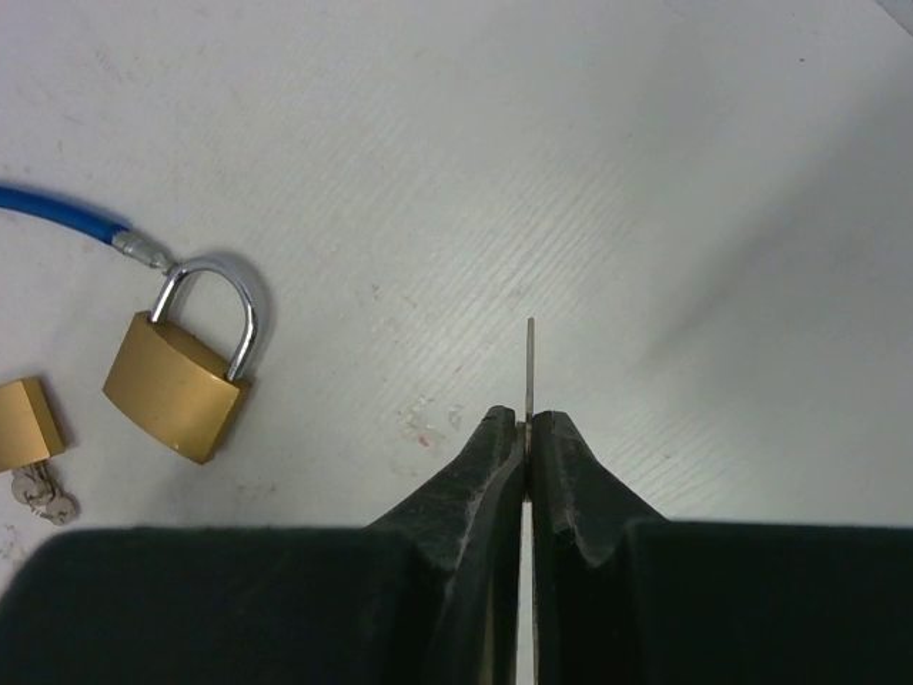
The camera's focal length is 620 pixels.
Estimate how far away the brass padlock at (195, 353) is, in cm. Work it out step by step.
Physical size ≈ 6.0 cm
Opposite edges: (131, 322), (241, 376)
Apparent size = sqrt((241 - 131)^2 + (376 - 322)^2) = 123 px
Depth = focal length * physical size / apparent size = 620 * 6.0 / 123 = 30.2 cm
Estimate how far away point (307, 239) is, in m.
0.289
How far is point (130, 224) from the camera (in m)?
0.307
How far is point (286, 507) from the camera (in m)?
0.323
